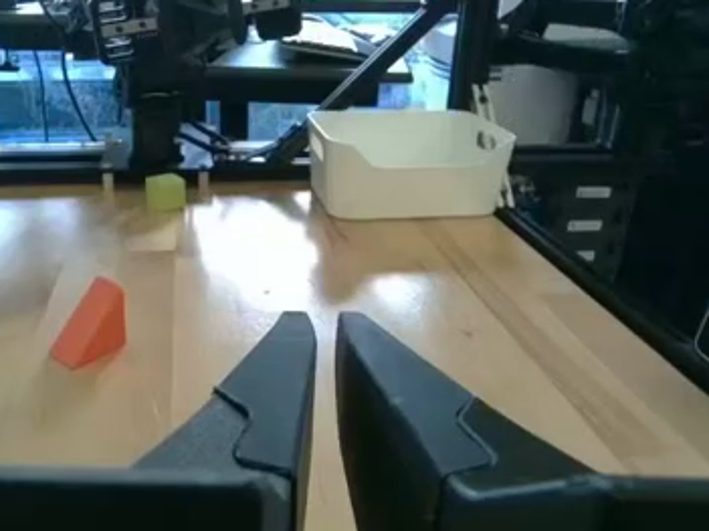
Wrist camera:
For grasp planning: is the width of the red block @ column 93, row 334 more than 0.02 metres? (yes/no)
Yes.
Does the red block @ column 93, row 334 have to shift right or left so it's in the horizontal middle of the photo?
right
